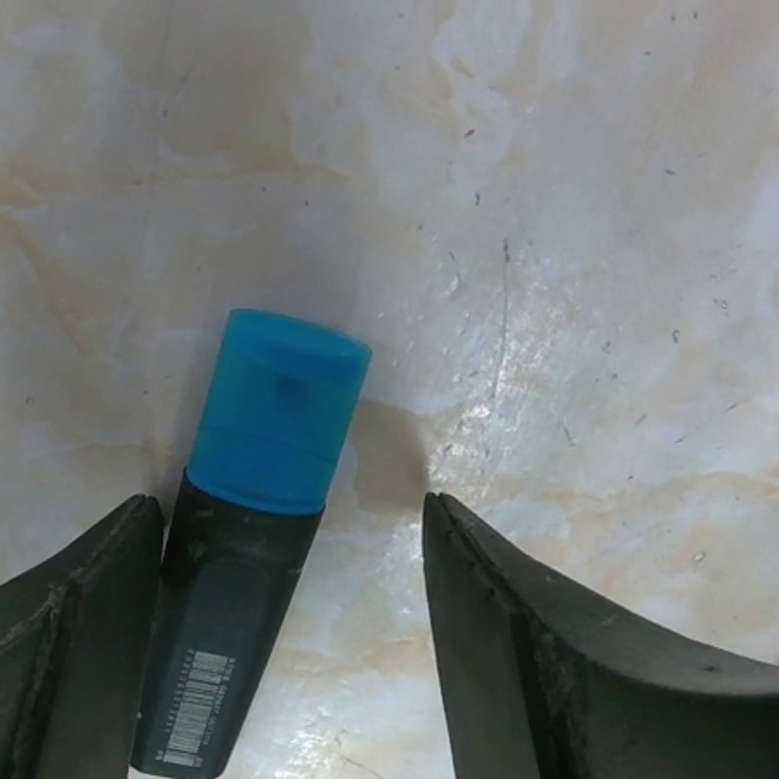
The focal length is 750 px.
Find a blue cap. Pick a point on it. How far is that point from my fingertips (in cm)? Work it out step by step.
Where the fingertips would meet: pixel (289, 514), depth ≈ 14.9 cm
Blue cap: pixel (290, 365), depth ≈ 12.7 cm
Ahead = object depth - fingertip depth = 12.7 - 14.9 = -2.2 cm
Right of the fingertips ≈ 0.0 cm
Down from the fingertips ≈ -2.8 cm
Distance = sqrt(ahead^2 + right^2 + down^2) = sqrt((-2.2)^2 + 0.0^2 + (-2.8)^2) = 3.6 cm
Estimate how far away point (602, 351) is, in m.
0.145
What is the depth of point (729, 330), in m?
0.145
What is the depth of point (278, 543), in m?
0.139
